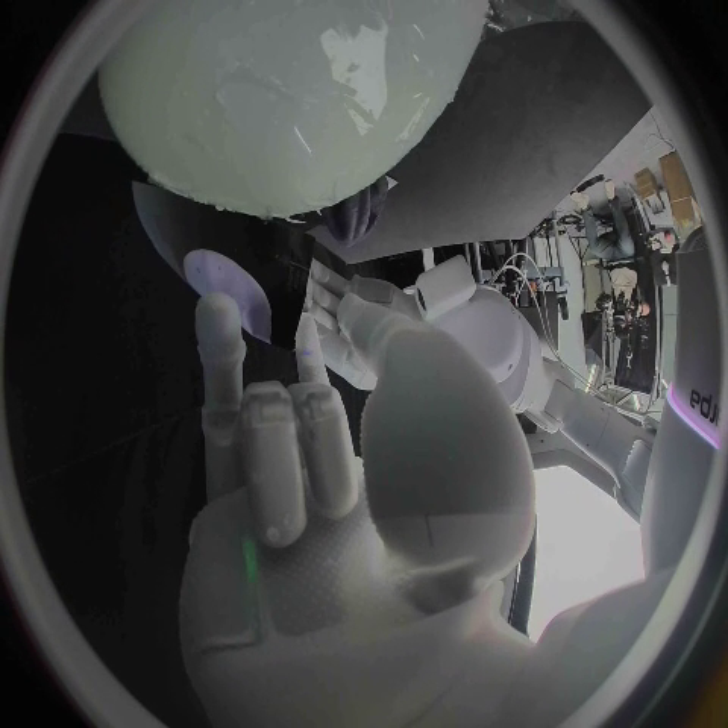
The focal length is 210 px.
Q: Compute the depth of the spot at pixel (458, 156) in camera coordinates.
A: 24 cm
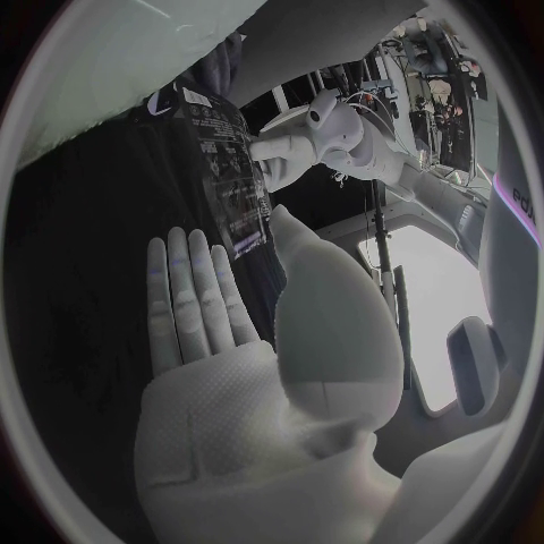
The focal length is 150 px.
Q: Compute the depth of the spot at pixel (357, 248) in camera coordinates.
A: 200 cm
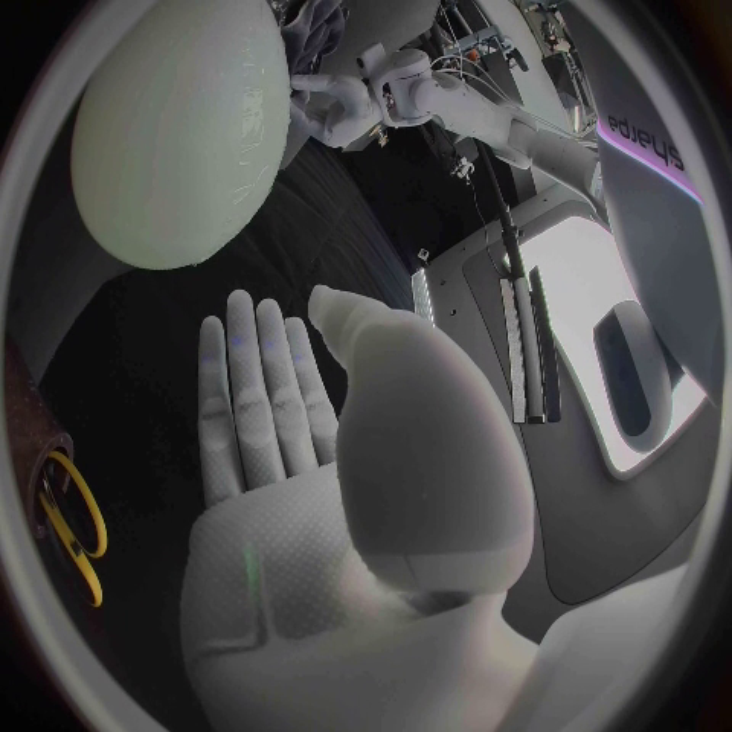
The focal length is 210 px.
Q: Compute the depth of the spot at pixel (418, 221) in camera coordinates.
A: 248 cm
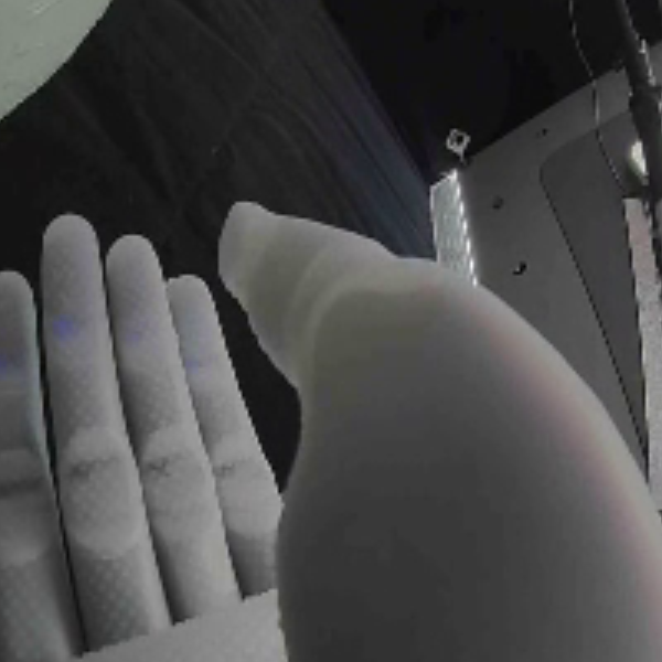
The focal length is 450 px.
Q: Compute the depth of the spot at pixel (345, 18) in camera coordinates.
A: 255 cm
